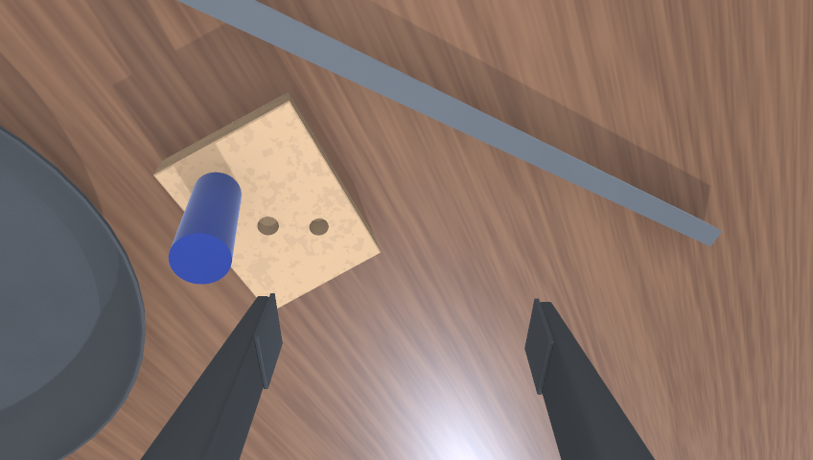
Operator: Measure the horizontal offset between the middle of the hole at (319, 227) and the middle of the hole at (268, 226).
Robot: 1.9 cm
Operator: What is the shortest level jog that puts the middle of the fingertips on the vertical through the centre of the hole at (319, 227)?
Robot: 1.7 cm
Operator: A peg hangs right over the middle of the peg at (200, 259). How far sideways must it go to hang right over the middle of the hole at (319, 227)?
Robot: 3.8 cm
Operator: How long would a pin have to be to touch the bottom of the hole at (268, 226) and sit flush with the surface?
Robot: 0.8 cm
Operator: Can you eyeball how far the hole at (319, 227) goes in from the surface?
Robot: 1.2 cm
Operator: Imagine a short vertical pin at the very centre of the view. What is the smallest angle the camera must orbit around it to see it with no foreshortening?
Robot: 59 deg
